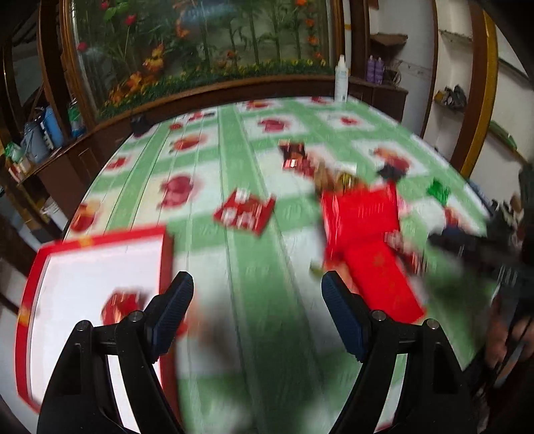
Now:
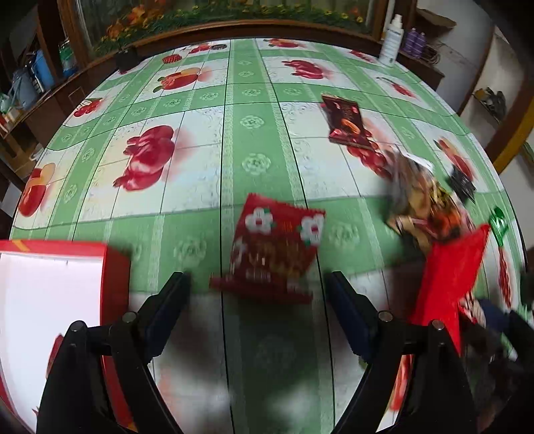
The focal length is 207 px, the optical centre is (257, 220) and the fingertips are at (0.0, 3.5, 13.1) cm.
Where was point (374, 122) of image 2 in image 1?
[317, 150]
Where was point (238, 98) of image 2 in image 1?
[227, 152]
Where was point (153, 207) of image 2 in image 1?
[185, 215]
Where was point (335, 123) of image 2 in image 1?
[287, 157]
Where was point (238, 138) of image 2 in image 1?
[230, 174]
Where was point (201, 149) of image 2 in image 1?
[209, 183]
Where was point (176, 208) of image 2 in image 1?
[199, 213]
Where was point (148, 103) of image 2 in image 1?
[168, 160]
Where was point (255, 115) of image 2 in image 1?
[239, 160]
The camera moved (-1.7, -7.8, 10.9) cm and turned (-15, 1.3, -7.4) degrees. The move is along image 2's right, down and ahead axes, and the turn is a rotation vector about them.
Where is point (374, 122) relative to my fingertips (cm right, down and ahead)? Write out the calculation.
Match in image 1: (317, 150)
Lens distortion: too large to triangulate
Depth: about 19.5 cm
Right of the camera: about 13.9 cm
Down from the camera: about -11.7 cm
From the fingertips = (right, down, depth) - fingertips = (13.9, -11.7, 19.5) - (0.0, 3.5, 13.1) = (13.9, -15.2, 6.4) cm
Between the fingers? no
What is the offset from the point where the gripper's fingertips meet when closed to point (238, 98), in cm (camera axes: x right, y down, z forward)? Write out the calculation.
Match in image 1: (227, 152)
Lens distortion: too large to triangulate
Depth: about 20.6 cm
Right of the camera: about -2.2 cm
Down from the camera: about -13.9 cm
From the fingertips = (right, down, depth) - fingertips = (-2.2, -13.9, 20.6) - (0.0, 3.5, 13.1) = (-2.2, -17.4, 7.5) cm
Between the fingers? no
